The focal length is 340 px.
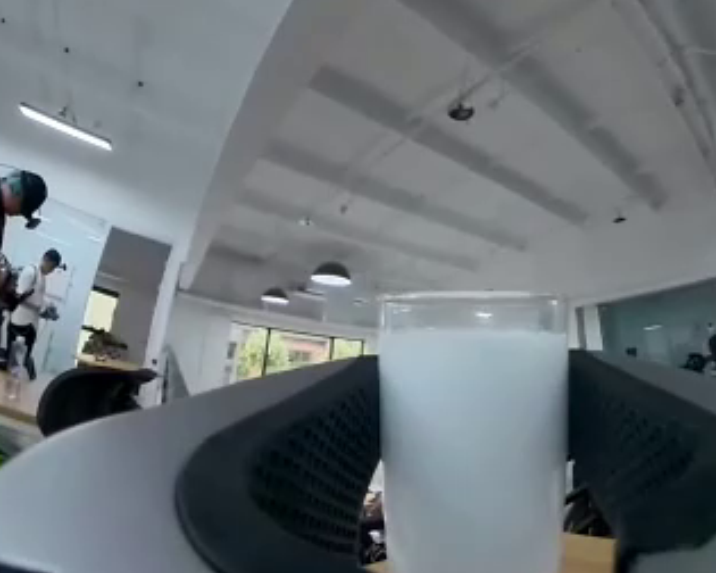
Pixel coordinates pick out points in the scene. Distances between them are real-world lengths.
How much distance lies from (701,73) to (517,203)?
11.592ft

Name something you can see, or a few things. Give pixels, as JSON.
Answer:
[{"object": "cup", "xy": [476, 444]}]

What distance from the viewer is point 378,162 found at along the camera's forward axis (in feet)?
14.736

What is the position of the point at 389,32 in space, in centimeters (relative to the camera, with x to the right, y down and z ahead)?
(14.8, -215.1, 246.6)

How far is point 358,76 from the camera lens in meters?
3.069

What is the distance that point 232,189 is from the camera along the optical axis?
2.384m

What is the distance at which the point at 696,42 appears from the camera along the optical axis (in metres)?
1.343

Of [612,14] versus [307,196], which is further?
[307,196]

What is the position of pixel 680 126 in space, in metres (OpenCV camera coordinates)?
(3.561, -1.657, 2.422)

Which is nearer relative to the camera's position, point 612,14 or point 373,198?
point 612,14

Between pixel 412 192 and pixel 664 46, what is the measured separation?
3.999 meters

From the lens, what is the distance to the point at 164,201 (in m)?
4.994

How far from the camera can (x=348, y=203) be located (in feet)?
18.203

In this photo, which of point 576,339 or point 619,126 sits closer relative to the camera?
point 619,126

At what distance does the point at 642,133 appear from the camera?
2741mm

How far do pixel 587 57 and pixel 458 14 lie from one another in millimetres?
1252

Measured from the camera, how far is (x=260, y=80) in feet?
4.215

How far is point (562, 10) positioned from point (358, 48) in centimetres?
186.8
